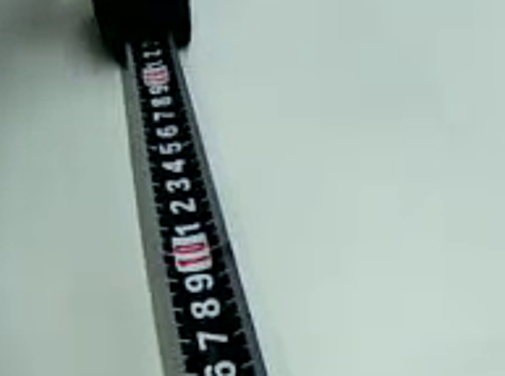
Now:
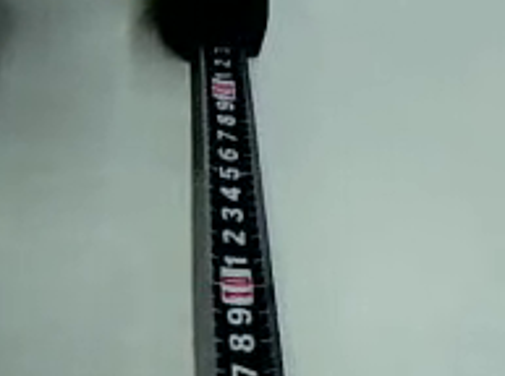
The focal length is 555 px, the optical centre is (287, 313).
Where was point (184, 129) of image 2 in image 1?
[121, 126]
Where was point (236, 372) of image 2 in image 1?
[203, 340]
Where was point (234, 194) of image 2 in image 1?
[177, 166]
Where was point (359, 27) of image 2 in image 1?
[292, 5]
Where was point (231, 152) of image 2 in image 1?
[170, 129]
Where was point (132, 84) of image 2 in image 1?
[72, 96]
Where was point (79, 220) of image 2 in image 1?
[30, 227]
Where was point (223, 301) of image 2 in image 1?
[179, 270]
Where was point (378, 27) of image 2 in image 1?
[310, 2]
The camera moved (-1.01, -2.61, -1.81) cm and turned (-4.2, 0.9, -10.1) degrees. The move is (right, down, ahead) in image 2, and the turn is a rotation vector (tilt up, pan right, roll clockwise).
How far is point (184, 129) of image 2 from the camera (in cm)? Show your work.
Match in image 1: (121, 126)
Lens distortion: too large to triangulate
Estimated depth ≈ 22.6 cm
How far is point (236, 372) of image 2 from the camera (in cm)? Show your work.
Match in image 1: (203, 340)
Lens distortion: small
Corrected for the turn = (203, 340) rotated by (4.2, -0.9, 10.1) degrees = (194, 284)
Shift in y = 284 − 372 = -88 px
Pixels from centre = 284 − 313 = -29 px
Depth = (focal length × move down − pixels from centre × move ahead) / shift = (555 × (-2.61) − (-29) × (-1.81)) / (-88) = (-1448.55 − 52.49) / (-88) = -1501.04 / (-88) = 17.1 cm
